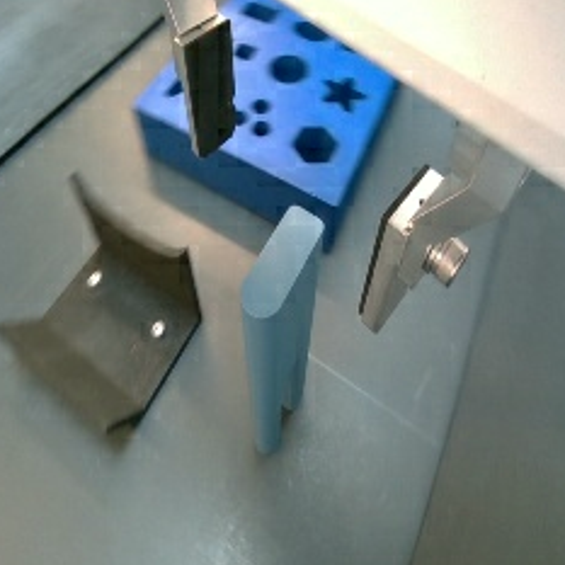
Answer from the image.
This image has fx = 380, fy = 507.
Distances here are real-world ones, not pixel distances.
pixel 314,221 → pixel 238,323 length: 164 millimeters
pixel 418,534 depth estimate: 263 millimeters
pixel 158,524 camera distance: 260 millimeters
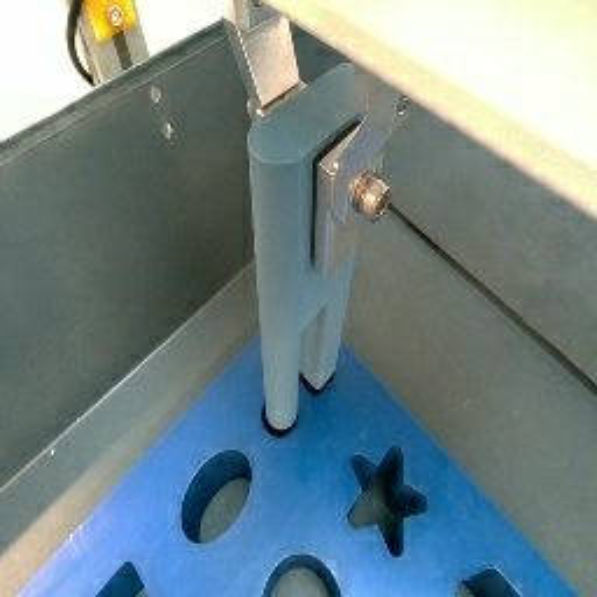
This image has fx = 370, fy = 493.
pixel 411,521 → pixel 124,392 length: 222 millimeters
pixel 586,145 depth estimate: 54 millimeters
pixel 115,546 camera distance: 197 millimeters
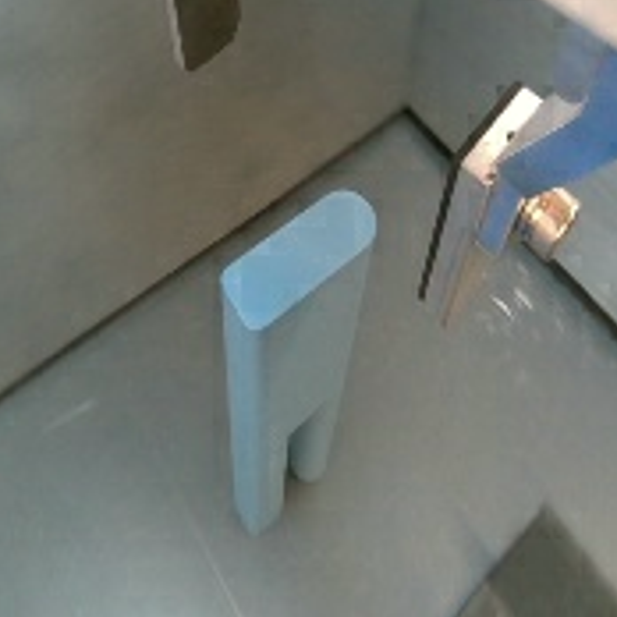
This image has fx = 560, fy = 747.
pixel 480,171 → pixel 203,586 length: 218 millimeters
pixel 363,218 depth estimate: 178 millimeters
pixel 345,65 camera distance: 378 millimeters
